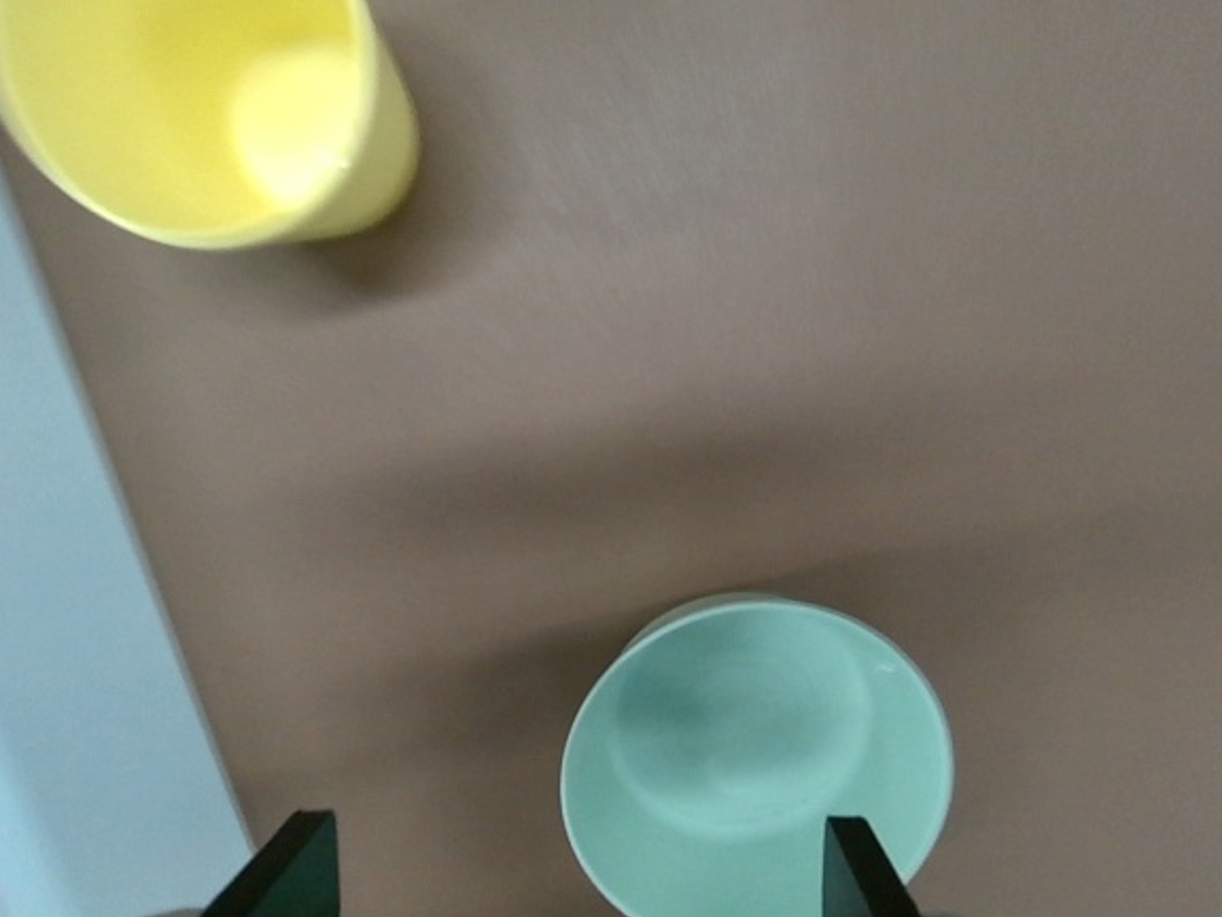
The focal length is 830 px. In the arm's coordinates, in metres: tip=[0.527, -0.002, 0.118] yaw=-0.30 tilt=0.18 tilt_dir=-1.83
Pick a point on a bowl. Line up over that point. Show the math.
Bowl: pixel (758, 771)
Going straight down, the gripper lands at: (603, 602)
Offset right in the image ≈ 0.055 m
Offset up in the image ≈ -0.068 m
Image right, in the arm's axes = (cos(yaw), sin(yaw)) = (cos(-0.30), sin(-0.30)) = (0.955, -0.296)
Image up, in the arm's axes = (-sin(yaw), cos(yaw)) = (0.296, 0.955)
Move = offset right × image right + offset up × image up = 0.055 × (0.955, -0.296) + (-0.068) × (0.296, 0.955) = (0.032, -0.081) m
Goal = tip + move = (0.527, -0.002) + (0.032, -0.081) = (0.559, -0.083) m
Length of the move = √(0.032² + (-0.081)²) = 0.087 m
Lined up already (within 0.02 m)? 0.087 ≥ 0.02, so no
